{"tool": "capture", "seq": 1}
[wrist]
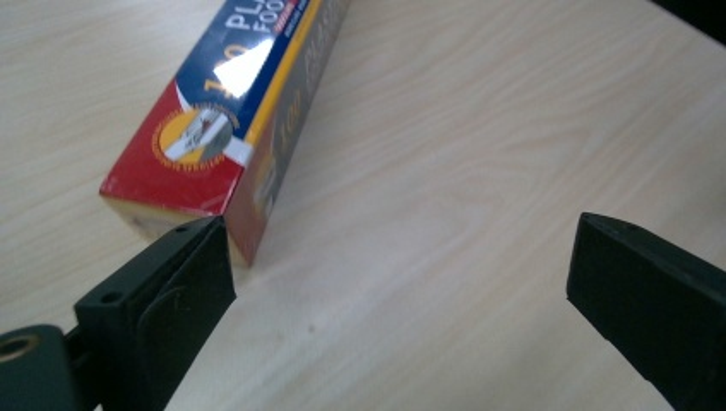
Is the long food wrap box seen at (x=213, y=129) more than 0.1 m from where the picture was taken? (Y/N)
Y
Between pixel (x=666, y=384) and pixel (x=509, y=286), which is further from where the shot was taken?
Pixel (x=509, y=286)
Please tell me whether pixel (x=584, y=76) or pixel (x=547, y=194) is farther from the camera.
Pixel (x=584, y=76)
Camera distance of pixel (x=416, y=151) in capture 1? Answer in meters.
About 0.233 m
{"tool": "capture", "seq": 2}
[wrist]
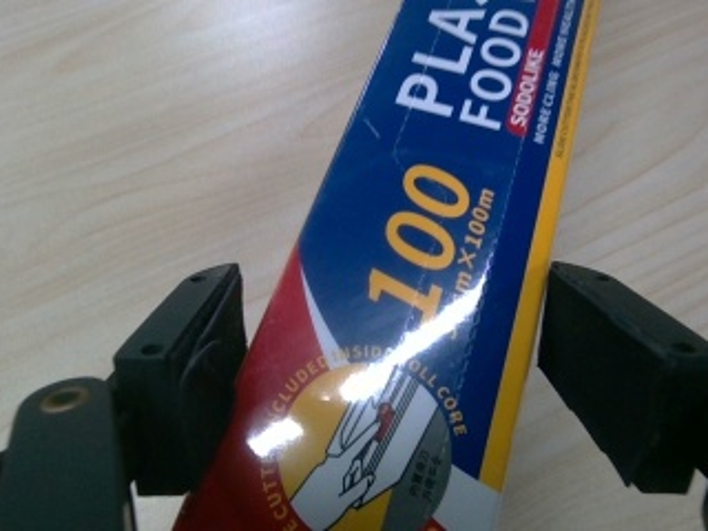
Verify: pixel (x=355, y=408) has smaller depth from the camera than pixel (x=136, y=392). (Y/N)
N
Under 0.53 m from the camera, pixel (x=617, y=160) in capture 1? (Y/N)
Y
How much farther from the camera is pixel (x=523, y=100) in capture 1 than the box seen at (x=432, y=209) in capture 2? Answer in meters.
0.164 m
